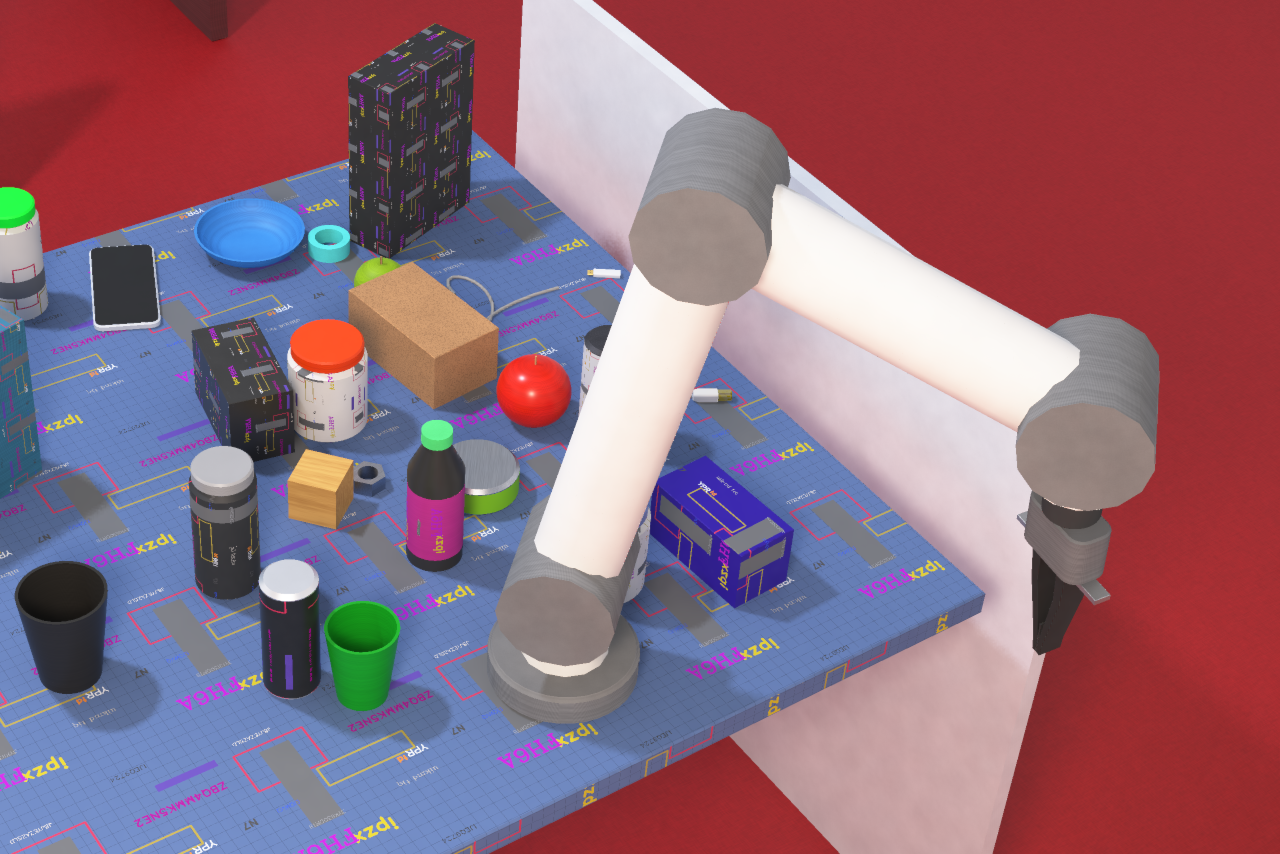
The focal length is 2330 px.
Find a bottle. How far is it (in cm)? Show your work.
Pixel: (435, 500)
Edges: (407, 495), (464, 496)
Size in the image = √((464 - 407)² + (496 - 495)²) = 57 px
Actual size ≈ 5.4 cm
Distance = focal length · actual size / size in the image = 2330 · 5.4 / 57 = 220.7 cm
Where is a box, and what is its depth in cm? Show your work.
Pixel: (410, 139)
Edges: (405, 246), (412, 37)
Size in the image = √((412 - 405)² + (246 - 37)²) = 209 px
Actual size ≈ 24.0 cm
Distance = focal length · actual size / size in the image = 2330 · 24.0 / 209 = 267.6 cm
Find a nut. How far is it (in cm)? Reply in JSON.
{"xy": [371, 474], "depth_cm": 237.3}
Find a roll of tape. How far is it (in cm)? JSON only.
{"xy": [329, 250], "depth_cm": 264.1}
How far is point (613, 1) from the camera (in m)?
4.472
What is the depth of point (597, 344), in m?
2.357
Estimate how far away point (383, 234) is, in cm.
264.7
